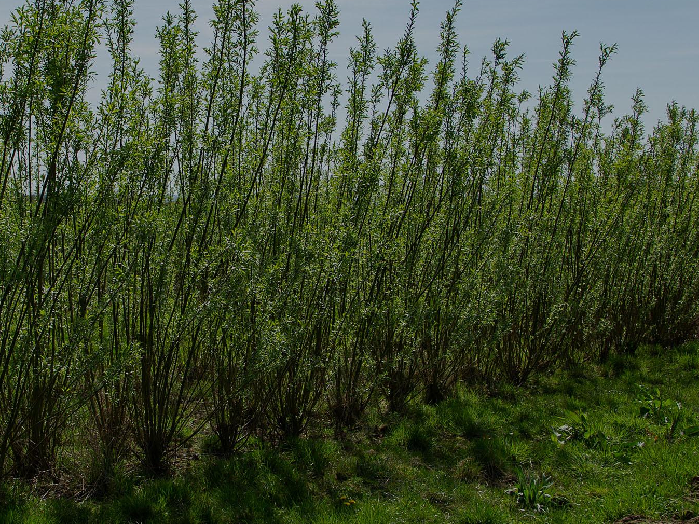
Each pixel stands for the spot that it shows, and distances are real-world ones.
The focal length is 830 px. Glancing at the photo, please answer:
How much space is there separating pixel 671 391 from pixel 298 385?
375 cm

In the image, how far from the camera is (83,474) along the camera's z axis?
4.62 m

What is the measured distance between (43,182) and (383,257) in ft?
8.76

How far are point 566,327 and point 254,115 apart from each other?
4.05 meters

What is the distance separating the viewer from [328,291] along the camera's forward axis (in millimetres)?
5673

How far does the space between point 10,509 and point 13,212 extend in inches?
61.3

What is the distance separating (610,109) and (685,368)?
270cm

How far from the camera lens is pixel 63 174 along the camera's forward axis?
4.13 meters

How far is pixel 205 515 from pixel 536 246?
4.39 meters

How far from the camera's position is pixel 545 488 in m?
5.07

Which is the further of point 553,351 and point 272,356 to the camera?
point 553,351

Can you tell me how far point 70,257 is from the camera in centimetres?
433

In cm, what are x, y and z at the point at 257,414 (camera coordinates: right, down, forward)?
(-67, 105, 571)

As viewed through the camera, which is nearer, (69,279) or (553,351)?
(69,279)

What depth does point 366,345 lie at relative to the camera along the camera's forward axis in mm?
6188

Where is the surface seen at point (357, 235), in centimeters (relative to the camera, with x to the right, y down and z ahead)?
(1, -18, 579)

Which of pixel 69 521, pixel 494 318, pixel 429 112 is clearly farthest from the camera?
pixel 494 318

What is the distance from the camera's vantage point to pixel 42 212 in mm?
4013

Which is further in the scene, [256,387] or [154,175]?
[256,387]

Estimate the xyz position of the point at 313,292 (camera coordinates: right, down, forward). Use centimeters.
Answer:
(-27, 20, 548)

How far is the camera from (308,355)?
224 inches

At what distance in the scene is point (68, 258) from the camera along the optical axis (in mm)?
4409

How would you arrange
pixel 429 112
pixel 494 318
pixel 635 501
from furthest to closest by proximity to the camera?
pixel 494 318
pixel 429 112
pixel 635 501
